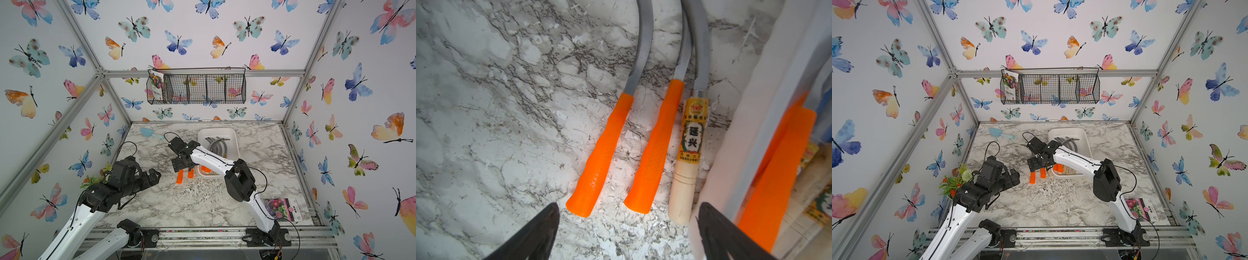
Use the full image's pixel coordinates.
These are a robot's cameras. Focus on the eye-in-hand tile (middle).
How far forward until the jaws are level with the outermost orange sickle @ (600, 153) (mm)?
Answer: 74 mm.
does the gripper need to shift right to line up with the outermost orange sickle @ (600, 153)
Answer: No.
